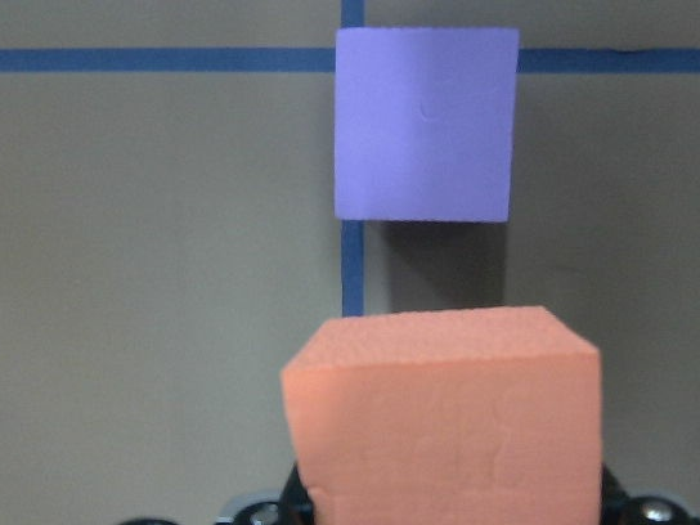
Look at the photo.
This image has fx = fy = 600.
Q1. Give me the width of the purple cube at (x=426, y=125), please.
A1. The purple cube at (x=426, y=125): about 61 millimeters.

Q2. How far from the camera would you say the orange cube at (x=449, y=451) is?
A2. Close to 116 millimeters.

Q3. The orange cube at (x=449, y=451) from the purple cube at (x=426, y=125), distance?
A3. 126 millimeters

